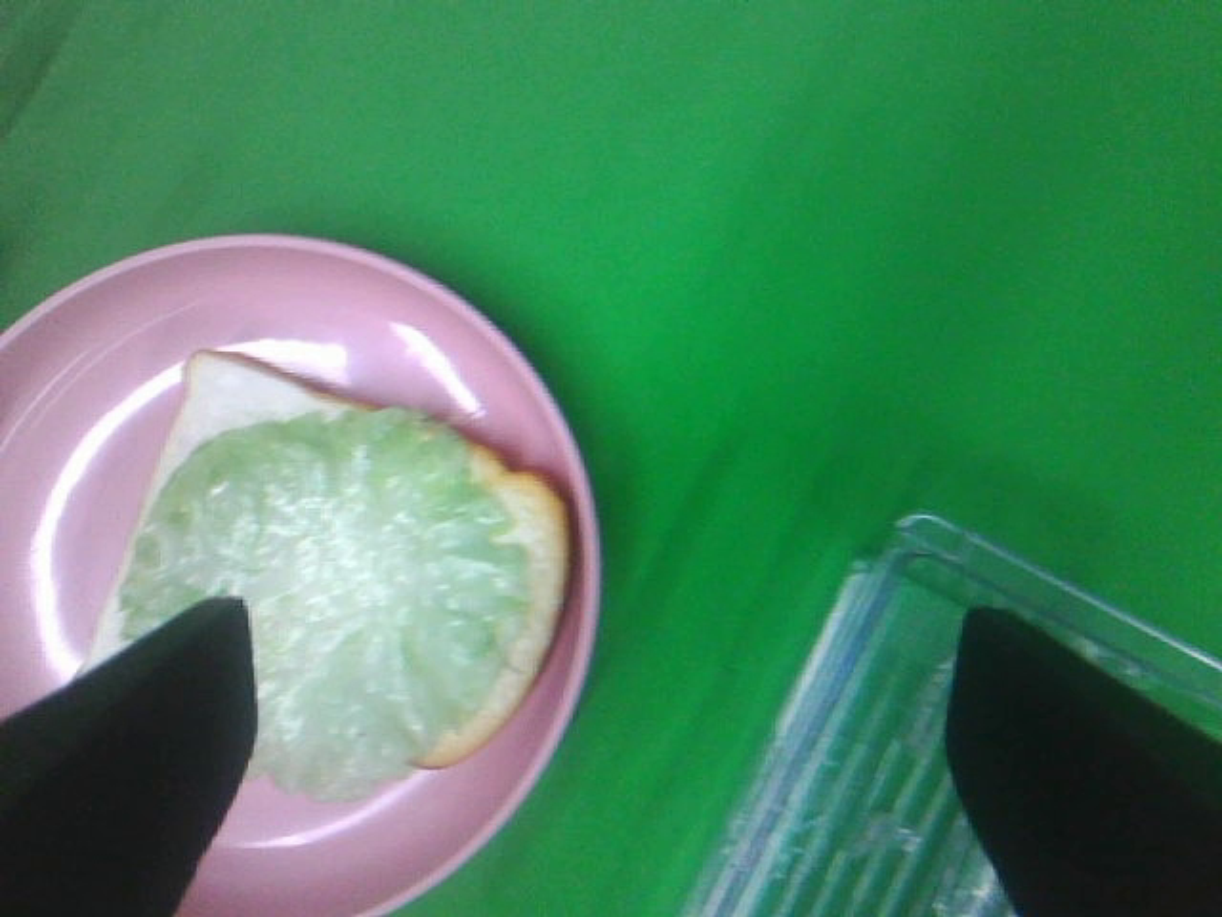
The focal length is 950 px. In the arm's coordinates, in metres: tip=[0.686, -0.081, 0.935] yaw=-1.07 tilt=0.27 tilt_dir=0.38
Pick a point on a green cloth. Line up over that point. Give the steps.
Green cloth: pixel (846, 266)
Spot straight below the gripper: (579, 476)
Error right in the picture: about 0.095 m
Error up in the picture: about 0.068 m
Picture right, in the arm's axes = (cos(yaw), sin(yaw)) = (cos(-1.07), sin(-1.07)) = (0.480, -0.877)
Picture up, in the arm's axes = (-sin(yaw), cos(yaw)) = (0.877, 0.480)
Move = error right * picture right + error up * picture up = 0.095 * (0.480, -0.877) + 0.068 * (0.877, 0.480) = (0.105, -0.051) m
Target = tip + move = (0.686, -0.081) + (0.105, -0.051) = (0.791, -0.132) m
Length of the move = sqrt(0.105^2 + (-0.051)^2) = 0.117 m
Already lined up (within 0.02 m)? 0.117 >= 0.02, so no
